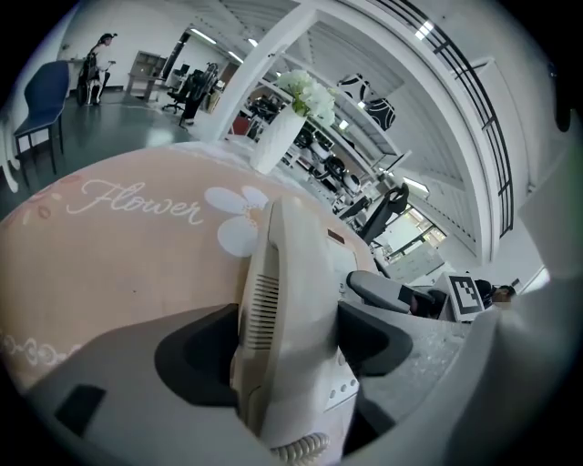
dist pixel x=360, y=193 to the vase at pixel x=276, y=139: 166 cm
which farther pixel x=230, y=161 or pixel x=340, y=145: Pixel x=340, y=145
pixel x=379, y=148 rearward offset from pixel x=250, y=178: 135 cm
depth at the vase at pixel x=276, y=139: 29 cm
